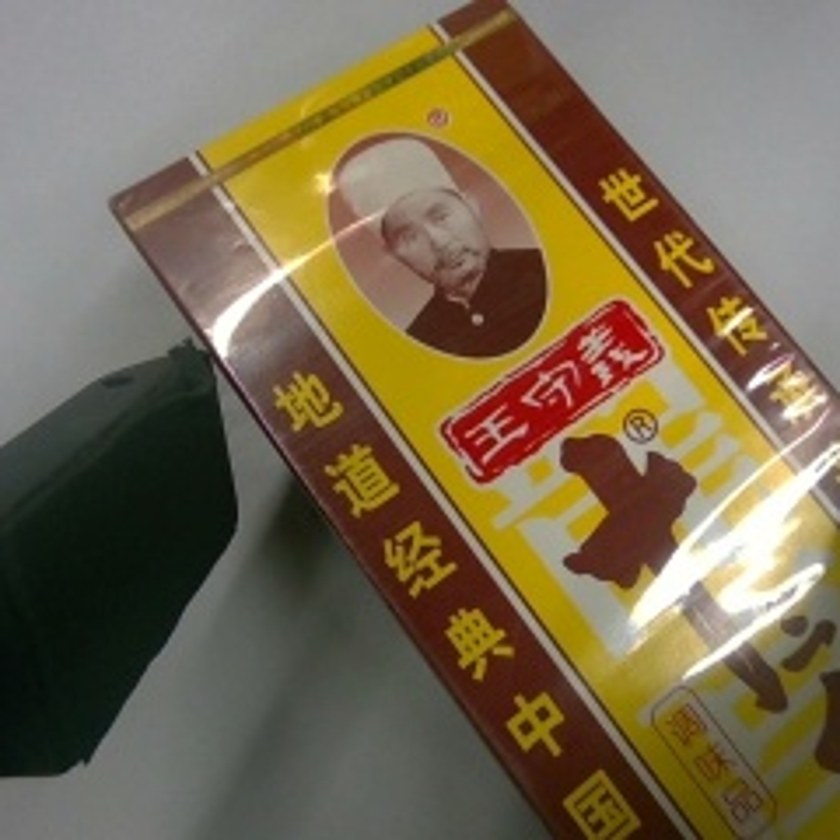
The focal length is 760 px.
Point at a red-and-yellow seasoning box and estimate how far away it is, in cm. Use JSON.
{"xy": [649, 544], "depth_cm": 8.6}
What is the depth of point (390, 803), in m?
0.10
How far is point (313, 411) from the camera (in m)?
0.09
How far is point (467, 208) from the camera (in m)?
0.09
